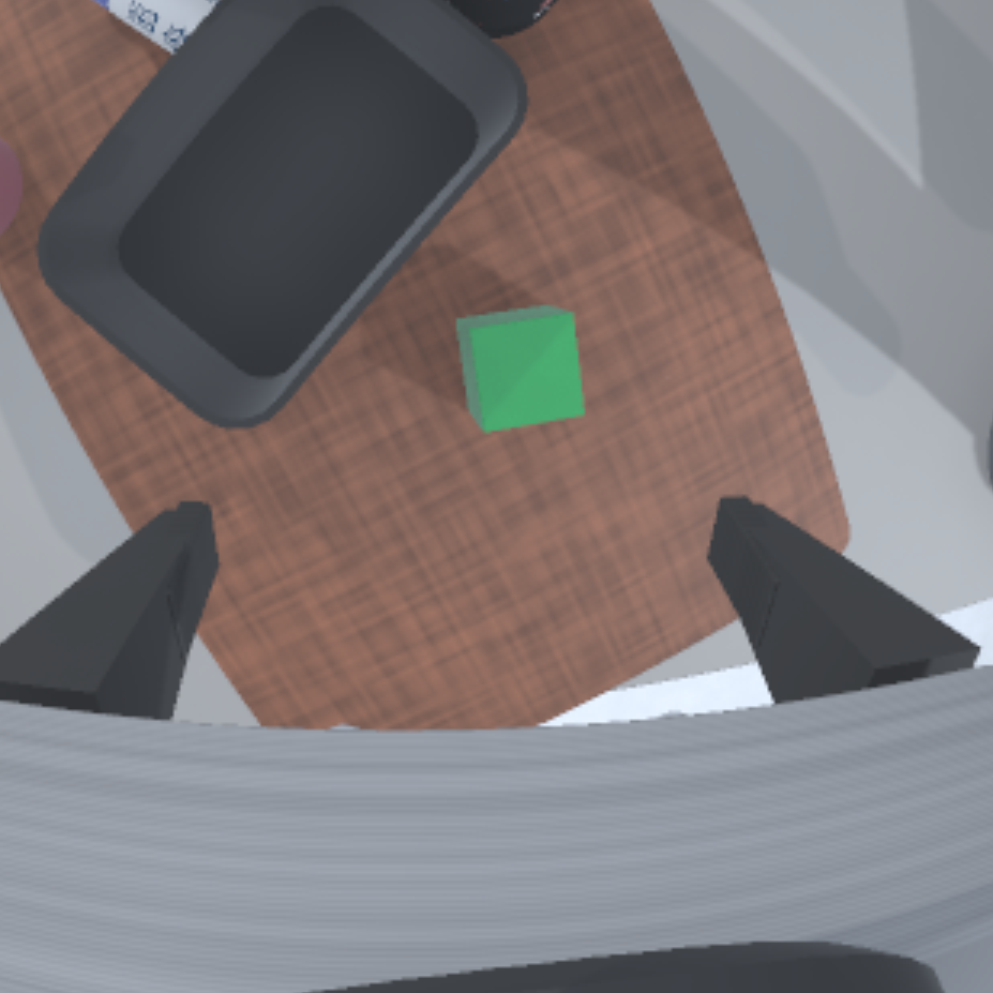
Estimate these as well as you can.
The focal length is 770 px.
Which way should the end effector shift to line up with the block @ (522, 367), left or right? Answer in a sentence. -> For alignment with the block @ (522, 367), the direction of travel is right.
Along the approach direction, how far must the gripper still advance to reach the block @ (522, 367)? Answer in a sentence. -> Along the gripper's pointing direction, the block @ (522, 367) lies ahead of the fingertips by 12.4 centimetres.
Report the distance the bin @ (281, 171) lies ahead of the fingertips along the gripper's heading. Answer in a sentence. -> The forward distance from the fingertips along the tool axis to the bin @ (281, 171) is 16.4 centimetres.
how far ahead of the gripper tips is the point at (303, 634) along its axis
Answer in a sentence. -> Projected onto the approach axis, the distance from the fingertips to the point at (303, 634) comes to 12.9 centimetres.
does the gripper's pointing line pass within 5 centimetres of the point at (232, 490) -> nope
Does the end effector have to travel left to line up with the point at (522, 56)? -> nope
